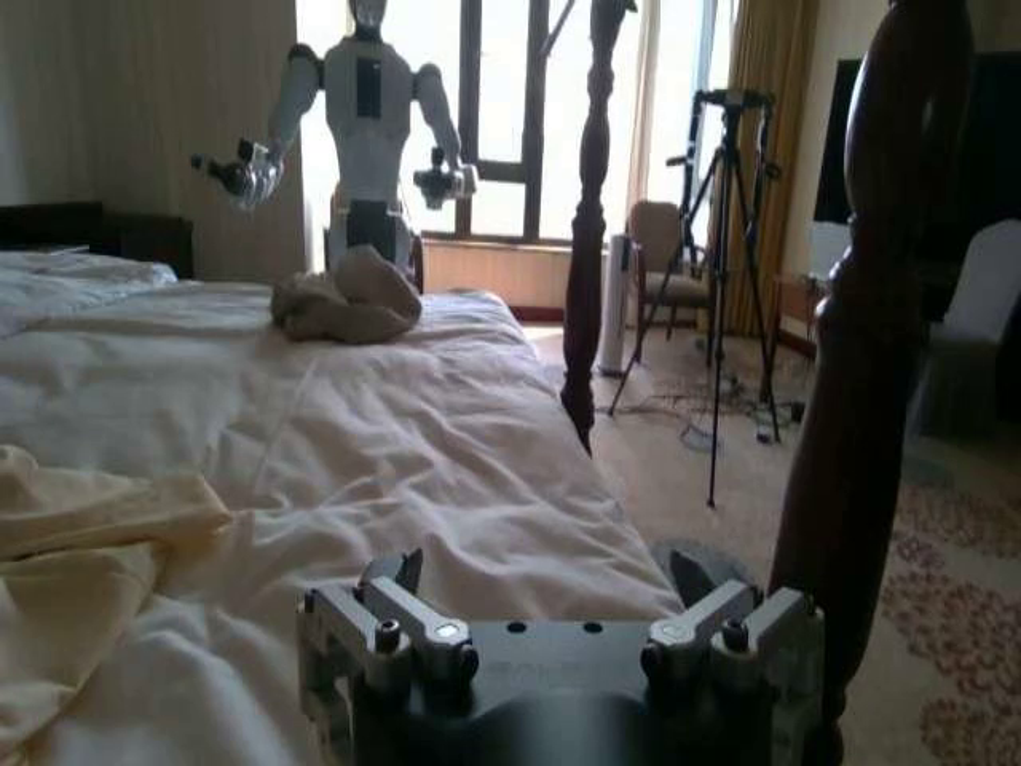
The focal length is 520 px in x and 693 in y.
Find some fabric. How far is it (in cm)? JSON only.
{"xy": [356, 311], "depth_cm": 112.3}
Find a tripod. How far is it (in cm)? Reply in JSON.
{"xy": [736, 102], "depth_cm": 226.0}
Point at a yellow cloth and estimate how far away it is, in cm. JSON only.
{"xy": [86, 535], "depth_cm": 43.7}
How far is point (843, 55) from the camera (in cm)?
405.4
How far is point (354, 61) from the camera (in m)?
1.688
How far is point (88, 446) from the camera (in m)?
0.638
